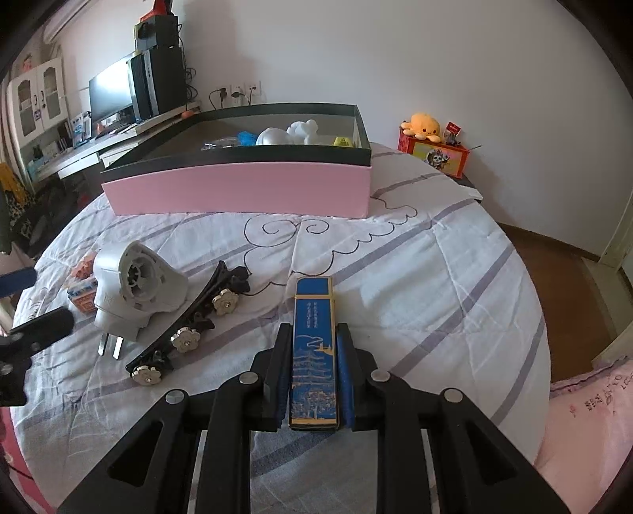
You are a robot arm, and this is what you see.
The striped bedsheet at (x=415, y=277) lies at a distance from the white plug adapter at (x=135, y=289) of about 0.162 meters.
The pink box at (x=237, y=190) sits 0.182 meters from the camera.
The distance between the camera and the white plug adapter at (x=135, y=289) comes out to 0.103 meters.
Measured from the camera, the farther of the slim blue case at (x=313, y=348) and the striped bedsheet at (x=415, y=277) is the striped bedsheet.
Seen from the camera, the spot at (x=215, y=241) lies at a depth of 0.170 meters.
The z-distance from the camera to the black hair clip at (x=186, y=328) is 0.107 meters.
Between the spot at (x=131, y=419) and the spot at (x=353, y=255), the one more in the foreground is the spot at (x=131, y=419).
